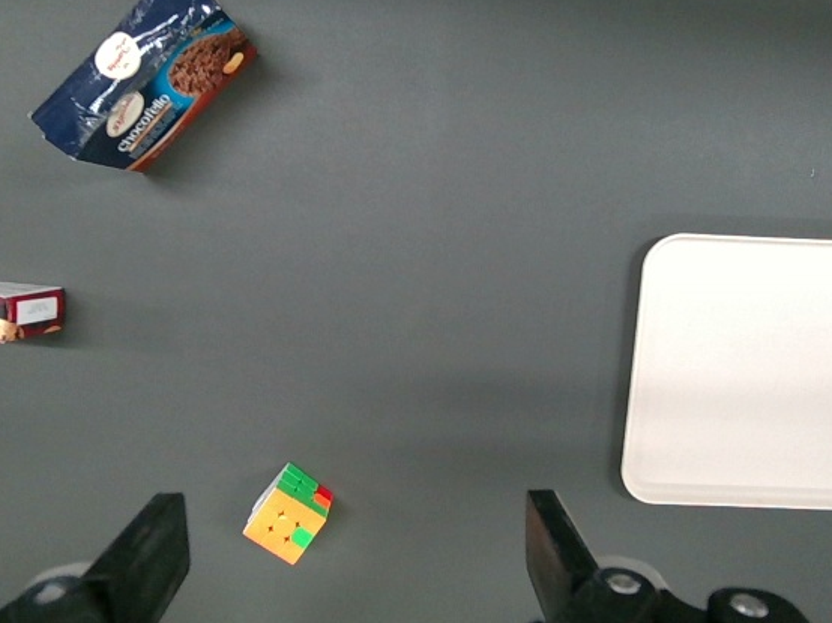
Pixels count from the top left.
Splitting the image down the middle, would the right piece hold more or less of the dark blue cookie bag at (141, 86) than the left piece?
less

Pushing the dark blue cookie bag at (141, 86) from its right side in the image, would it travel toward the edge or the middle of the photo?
the edge

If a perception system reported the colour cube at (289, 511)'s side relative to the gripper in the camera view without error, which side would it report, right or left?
left

